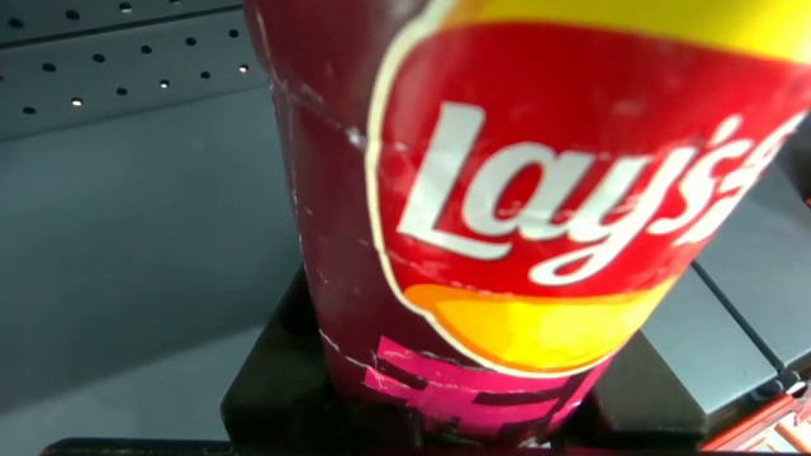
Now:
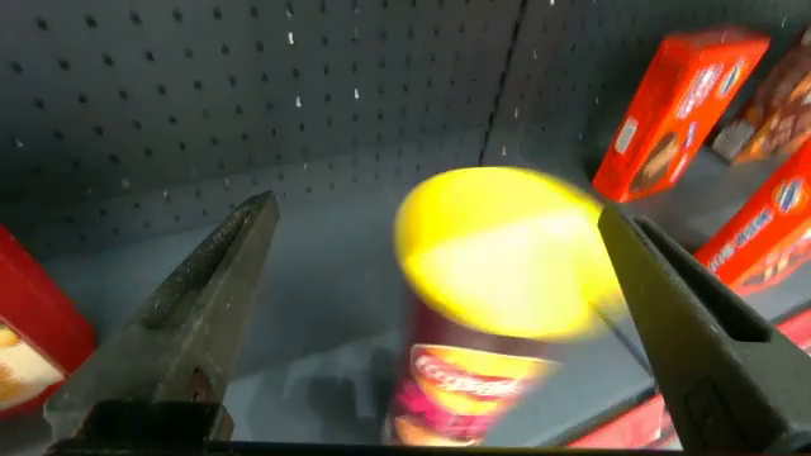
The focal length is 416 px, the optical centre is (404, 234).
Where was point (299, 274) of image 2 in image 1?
[233, 193]
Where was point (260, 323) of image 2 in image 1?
[165, 272]
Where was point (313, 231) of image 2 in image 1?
[259, 126]
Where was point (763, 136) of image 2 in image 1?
out of view
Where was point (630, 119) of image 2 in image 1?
out of view
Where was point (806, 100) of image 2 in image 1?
out of view
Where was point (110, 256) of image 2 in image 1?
out of view
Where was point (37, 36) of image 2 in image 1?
out of view
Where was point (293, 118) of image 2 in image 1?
out of view
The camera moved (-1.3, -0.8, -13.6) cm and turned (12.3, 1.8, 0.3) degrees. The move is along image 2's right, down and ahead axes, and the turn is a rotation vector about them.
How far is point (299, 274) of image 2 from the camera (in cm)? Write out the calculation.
Match in image 1: (233, 193)
Lens distortion: small
Corrected for the turn = (233, 193) rotated by (-12.3, -1.8, -0.3) degrees = (217, 284)
Disparity in x = 217 - 299 = -82 px
Pixels from centre = 217 - 404 = -187 px
Depth = (focal length * move right - pixels from centre * move ahead) / disparity = (416 * (-1.3) - (-187) * (-13.6)) / (-82) = (-540.8 - 2543.2) / (-82) = -3084 / (-82) = 37.6 cm
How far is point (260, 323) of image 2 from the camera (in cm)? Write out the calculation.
Match in image 1: (165, 272)
Lens distortion: small
Corrected for the turn = (165, 272) rotated by (-12.3, -1.8, -0.3) degrees = (136, 368)
Disparity in x = 136 - 260 = -124 px
Pixels from centre = 136 - 404 = -268 px
Depth = (focal length * move right - pixels from centre * move ahead) / disparity = (416 * (-1.3) - (-268) * (-13.6)) / (-124) = (-540.8 - 3644.8) / (-124) = -4185.6 / (-124) = 33.8 cm
